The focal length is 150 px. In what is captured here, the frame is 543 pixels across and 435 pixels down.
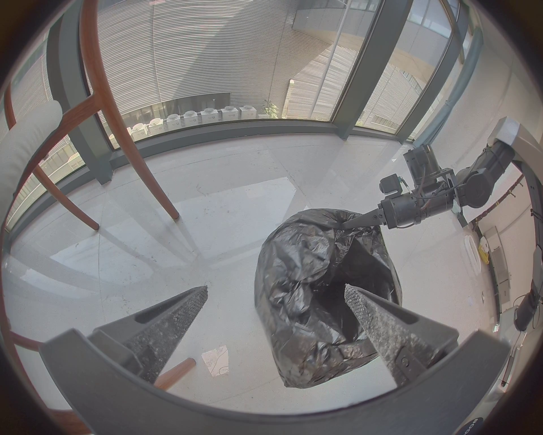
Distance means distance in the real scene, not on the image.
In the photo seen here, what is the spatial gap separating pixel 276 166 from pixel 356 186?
0.41m

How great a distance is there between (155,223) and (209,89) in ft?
2.02

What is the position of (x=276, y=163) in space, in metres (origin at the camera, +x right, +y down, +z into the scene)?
(0.023, -0.244, 0.644)

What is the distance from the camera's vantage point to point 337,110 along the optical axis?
0.81 m

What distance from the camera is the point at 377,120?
1039 millimetres

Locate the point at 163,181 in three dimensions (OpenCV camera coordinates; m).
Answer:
(-0.423, -0.138, 0.480)

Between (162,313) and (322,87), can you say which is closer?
(162,313)

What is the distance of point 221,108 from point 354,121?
826 millimetres

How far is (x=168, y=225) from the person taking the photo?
40.8 cm

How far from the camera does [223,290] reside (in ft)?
1.15

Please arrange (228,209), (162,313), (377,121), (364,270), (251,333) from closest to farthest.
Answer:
(162,313) < (364,270) < (251,333) < (228,209) < (377,121)

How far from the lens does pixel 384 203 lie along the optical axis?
7.81 inches

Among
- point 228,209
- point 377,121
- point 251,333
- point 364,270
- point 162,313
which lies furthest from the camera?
point 377,121

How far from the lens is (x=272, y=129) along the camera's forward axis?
0.74 meters

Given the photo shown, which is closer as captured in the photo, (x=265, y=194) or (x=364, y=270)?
(x=364, y=270)

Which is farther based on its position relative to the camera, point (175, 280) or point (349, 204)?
point (349, 204)

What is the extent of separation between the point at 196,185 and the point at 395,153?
1.64 meters

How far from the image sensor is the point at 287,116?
2.540ft

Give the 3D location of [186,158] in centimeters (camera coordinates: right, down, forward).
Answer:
(-37.5, -26.0, 56.4)

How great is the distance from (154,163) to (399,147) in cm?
210.5

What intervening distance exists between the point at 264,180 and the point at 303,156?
281 mm

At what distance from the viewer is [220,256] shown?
1.319 ft

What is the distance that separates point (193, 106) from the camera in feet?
1.76
